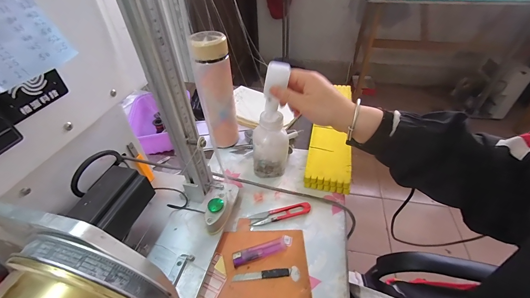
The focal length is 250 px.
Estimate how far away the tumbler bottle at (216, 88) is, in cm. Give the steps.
Edges: (205, 30), (225, 147)
Actual span ≈ 22.8 cm
Apparent span = √((225 − 205)² + (147 − 30)²) = 119 px
Depth = focal length × actual span ÷ apparent span = 250 × 22.8 ÷ 119 = 47.9 cm
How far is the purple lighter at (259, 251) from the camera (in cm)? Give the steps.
Edges: (232, 261), (285, 242)
Actual span ≈ 8.1 cm
Apparent span = √((285 − 232)² + (261 − 242)²) = 56 px
Depth = focal length × actual span ÷ apparent span = 250 × 8.1 ÷ 56 = 36.2 cm
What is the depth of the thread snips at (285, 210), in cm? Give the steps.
Edges: (251, 221), (310, 206)
Actual span ≈ 10.2 cm
Apparent span = √((310 − 251)² + (221 − 206)²) = 61 px
Depth = focal length × actual span ÷ apparent span = 250 × 10.2 ÷ 61 = 41.8 cm
